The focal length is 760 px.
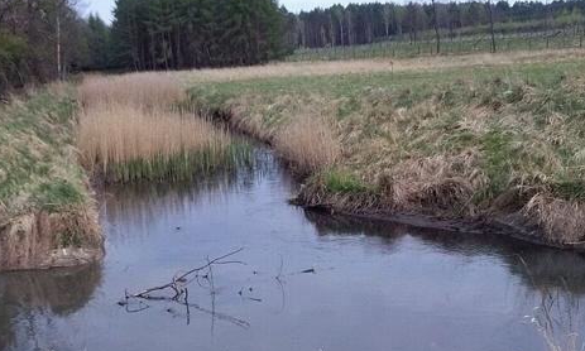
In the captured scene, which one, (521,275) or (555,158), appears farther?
(555,158)

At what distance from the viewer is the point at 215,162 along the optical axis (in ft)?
54.5

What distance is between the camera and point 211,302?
7741 millimetres

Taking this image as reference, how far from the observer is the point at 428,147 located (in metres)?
13.2

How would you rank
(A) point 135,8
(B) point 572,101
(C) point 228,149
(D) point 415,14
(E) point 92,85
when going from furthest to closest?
1. (D) point 415,14
2. (A) point 135,8
3. (E) point 92,85
4. (C) point 228,149
5. (B) point 572,101

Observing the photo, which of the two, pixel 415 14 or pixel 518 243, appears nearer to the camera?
pixel 518 243

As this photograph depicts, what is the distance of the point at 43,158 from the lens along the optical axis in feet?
41.9

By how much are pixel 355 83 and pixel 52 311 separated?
777 inches

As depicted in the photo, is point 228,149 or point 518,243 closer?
point 518,243

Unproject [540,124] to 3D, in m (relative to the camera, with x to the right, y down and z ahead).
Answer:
(4.31, -0.88, 13.79)

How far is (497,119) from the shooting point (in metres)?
14.4

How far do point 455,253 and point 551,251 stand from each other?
1.16m

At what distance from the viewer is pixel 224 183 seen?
15.4 meters

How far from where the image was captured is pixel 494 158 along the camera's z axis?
11.9m

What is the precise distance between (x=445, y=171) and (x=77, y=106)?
1285cm

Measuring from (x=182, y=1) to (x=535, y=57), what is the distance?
113ft

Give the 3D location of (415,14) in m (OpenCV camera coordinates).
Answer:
(12.27, -16.22, 79.36)

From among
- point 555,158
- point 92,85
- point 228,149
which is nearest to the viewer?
point 555,158

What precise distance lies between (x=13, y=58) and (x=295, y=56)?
45308 mm

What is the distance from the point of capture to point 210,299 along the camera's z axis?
7.83m

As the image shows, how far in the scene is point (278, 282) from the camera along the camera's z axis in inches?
335

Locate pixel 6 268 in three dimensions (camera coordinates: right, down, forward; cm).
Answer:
(-353, 114, 909)

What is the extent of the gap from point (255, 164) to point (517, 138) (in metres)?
6.25
